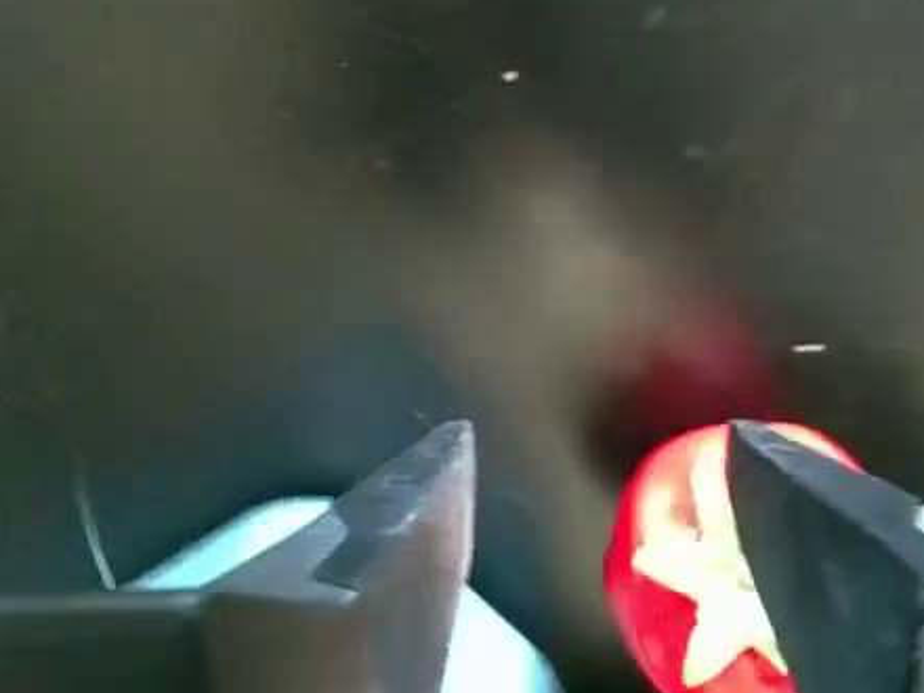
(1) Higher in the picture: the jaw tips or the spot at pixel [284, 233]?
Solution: the spot at pixel [284, 233]
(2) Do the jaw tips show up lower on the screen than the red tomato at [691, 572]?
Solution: no
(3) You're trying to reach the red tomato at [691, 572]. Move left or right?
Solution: right
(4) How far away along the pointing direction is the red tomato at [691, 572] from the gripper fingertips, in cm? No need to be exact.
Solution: 2
